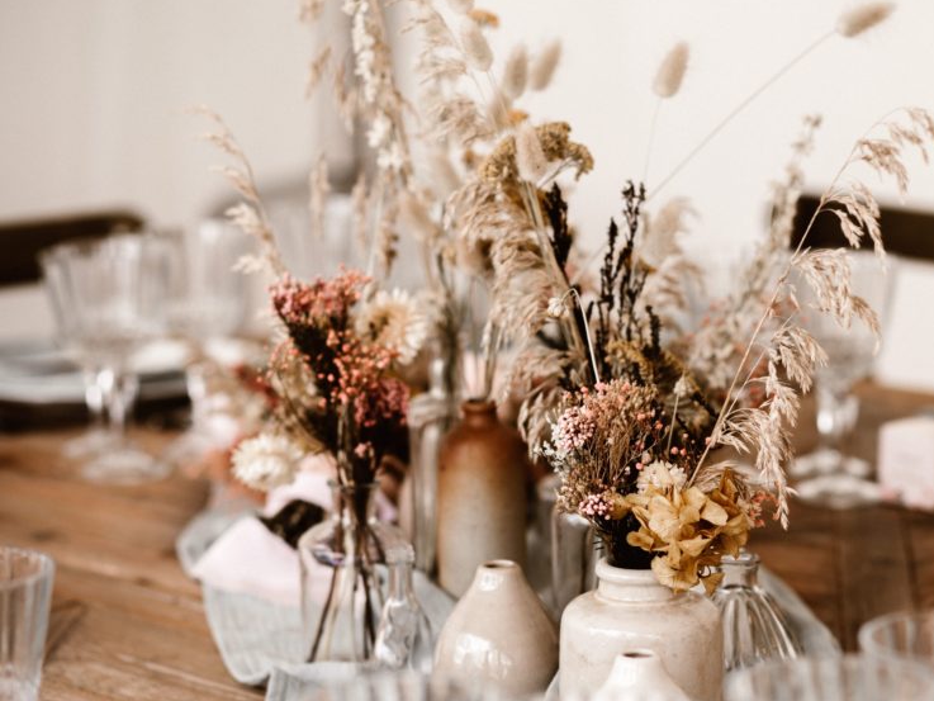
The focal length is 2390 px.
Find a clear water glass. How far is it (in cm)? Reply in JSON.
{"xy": [835, 392], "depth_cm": 181.6}
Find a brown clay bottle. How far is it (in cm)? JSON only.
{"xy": [480, 496], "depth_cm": 149.1}
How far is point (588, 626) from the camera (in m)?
1.291
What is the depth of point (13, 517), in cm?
182.3
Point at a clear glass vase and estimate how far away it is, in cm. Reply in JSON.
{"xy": [344, 576], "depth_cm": 146.1}
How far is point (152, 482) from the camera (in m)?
1.919
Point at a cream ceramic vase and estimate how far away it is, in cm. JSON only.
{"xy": [643, 629], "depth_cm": 128.4}
